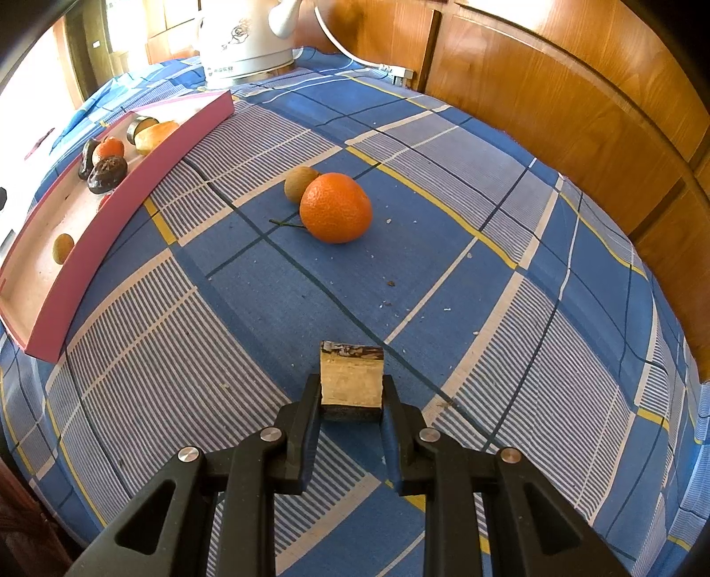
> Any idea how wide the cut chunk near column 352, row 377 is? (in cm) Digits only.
2.3
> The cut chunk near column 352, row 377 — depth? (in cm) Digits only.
10.0
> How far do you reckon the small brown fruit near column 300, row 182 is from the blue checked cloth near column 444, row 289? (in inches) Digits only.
4.3
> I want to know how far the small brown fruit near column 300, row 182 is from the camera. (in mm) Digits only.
152
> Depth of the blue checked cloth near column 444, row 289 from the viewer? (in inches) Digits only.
6.0
